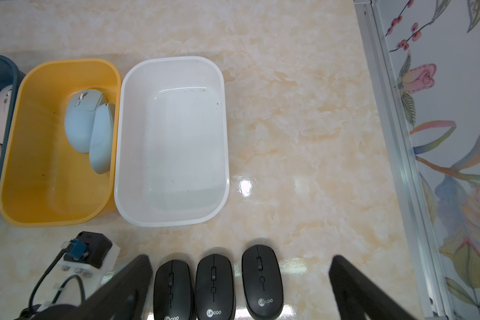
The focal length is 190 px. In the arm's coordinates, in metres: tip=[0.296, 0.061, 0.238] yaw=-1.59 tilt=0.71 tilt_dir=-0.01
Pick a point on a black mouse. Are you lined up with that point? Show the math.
Black mouse: at (174, 305)
Where the gripper would land if it went straight down: (241, 230)
Offset right in the image ~ -0.094 m
Offset up in the image ~ -0.094 m
Image right, in the arm's axes = (cos(yaw), sin(yaw)) = (cos(-1.59), sin(-1.59)) = (-0.019, -1.000)
Image up, in the arm's axes = (-sin(yaw), cos(yaw)) = (1.000, -0.019)
Move = offset right * image right + offset up * image up = -0.094 * (-0.019, -1.000) + (-0.094) * (1.000, -0.019) = (-0.092, 0.096) m
Target = tip + move = (0.296, 0.061) + (-0.092, 0.096) = (0.204, 0.157) m
Distance to move = sqrt((-0.092)**2 + 0.096**2) = 0.133 m
Lined up (within 0.02 m)? 0.133 >= 0.02, so no
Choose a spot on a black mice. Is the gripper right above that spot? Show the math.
Black mice: at (215, 290)
Where the gripper would land if it went straight down: (241, 230)
Offset right in the image ~ -0.038 m
Offset up in the image ~ -0.076 m
Image right, in the arm's axes = (cos(yaw), sin(yaw)) = (cos(-1.59), sin(-1.59)) = (-0.019, -1.000)
Image up, in the arm's axes = (-sin(yaw), cos(yaw)) = (1.000, -0.019)
Move = offset right * image right + offset up * image up = -0.038 * (-0.019, -1.000) + (-0.076) * (1.000, -0.019) = (-0.075, 0.039) m
Target = tip + move = (0.296, 0.061) + (-0.075, 0.039) = (0.221, 0.100) m
Distance to move = sqrt((-0.075)**2 + 0.039**2) = 0.085 m
Lined up (within 0.02 m)? 0.085 >= 0.02, so no
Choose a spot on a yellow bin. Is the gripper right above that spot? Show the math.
Yellow bin: at (52, 191)
Where the gripper would land if it went straight down: (241, 230)
Offset right in the image ~ -0.328 m
Offset up in the image ~ 0.057 m
Image right, in the arm's axes = (cos(yaw), sin(yaw)) = (cos(-1.59), sin(-1.59)) = (-0.019, -1.000)
Image up, in the arm's axes = (-sin(yaw), cos(yaw)) = (1.000, -0.019)
Move = offset right * image right + offset up * image up = -0.328 * (-0.019, -1.000) + 0.057 * (1.000, -0.019) = (0.063, 0.327) m
Target = tip + move = (0.296, 0.061) + (0.063, 0.327) = (0.359, 0.388) m
Distance to move = sqrt(0.063**2 + 0.327**2) = 0.333 m
Lined up (within 0.02 m)? 0.333 >= 0.02, so no
